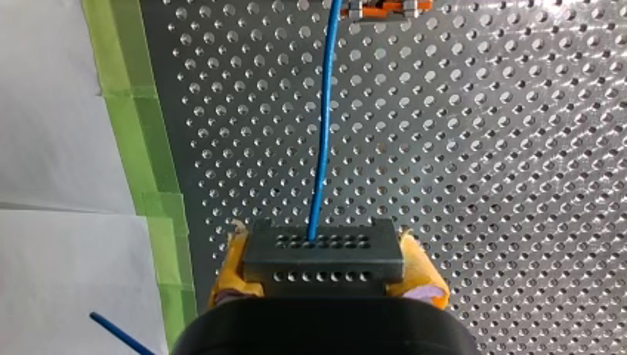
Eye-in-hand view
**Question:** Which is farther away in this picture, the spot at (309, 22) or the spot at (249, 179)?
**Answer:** the spot at (249, 179)

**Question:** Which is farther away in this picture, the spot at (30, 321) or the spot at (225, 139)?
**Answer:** the spot at (30, 321)

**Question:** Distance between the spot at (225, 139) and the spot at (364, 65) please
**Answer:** 14.0 cm

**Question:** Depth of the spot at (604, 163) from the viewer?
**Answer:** 37.7 cm

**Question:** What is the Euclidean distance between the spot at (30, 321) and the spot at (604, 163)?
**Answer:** 64.2 cm

